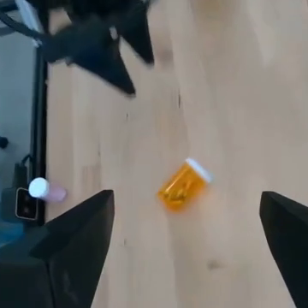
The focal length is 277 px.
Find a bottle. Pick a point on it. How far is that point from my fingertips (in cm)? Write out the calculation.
Where the fingertips would meet: at (190, 196), depth ≈ 10.9 cm
Bottle: at (182, 185), depth ≈ 38.5 cm
Forward = object depth - fingertip depth = 38.5 - 10.9 = 27.6 cm
Right of the fingertips ≈ 1.5 cm
Down from the fingertips ≈ 3.1 cm
Straight-line distance = √(forward² + right² + down²) = √(27.6² + 1.5² + 3.1²) = 27.8 cm
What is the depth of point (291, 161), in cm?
38.6
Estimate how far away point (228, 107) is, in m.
0.43
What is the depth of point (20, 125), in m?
1.49
